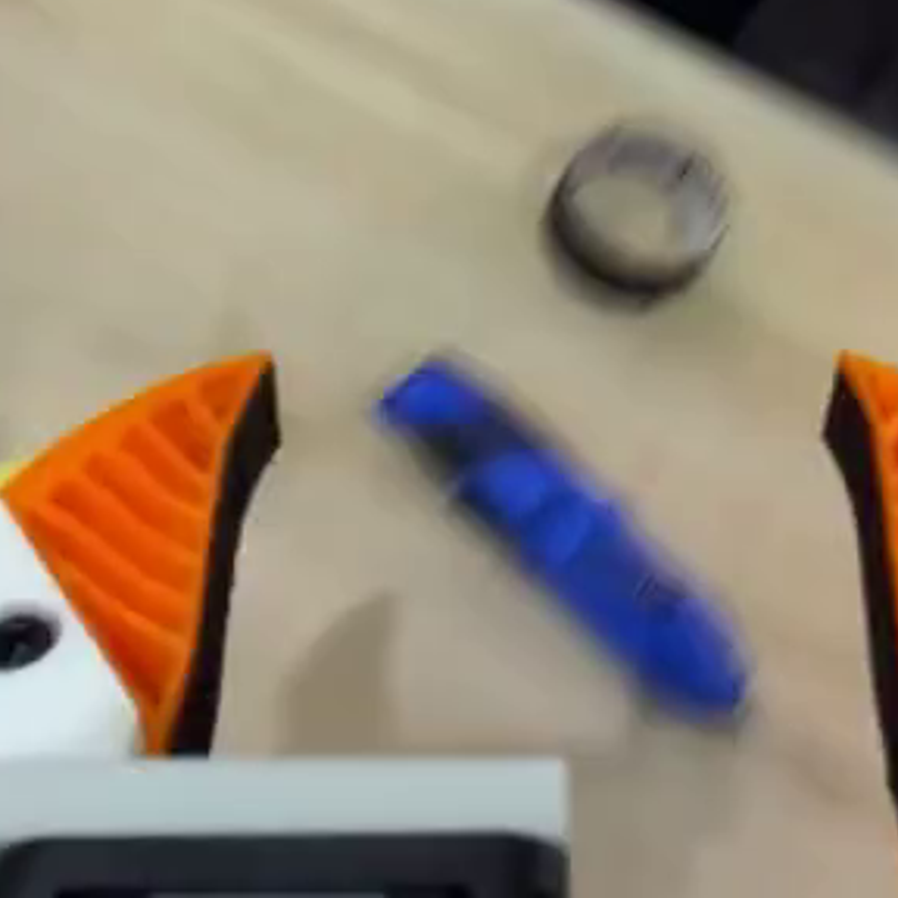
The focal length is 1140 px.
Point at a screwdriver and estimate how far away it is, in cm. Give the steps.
Location: (556, 534)
Edge pixels: (412, 369), (737, 714)
Span in the image = √((737 - 412)² + (714 - 369)²) = 474 px
Physical span ≈ 20.7 cm
Distance from the camera = focal length × physical span / span in the image = 1140 × 20.7 / 474 = 49.8 cm
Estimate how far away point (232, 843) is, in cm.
9.3
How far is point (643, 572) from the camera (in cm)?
50.3
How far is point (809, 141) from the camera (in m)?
0.662
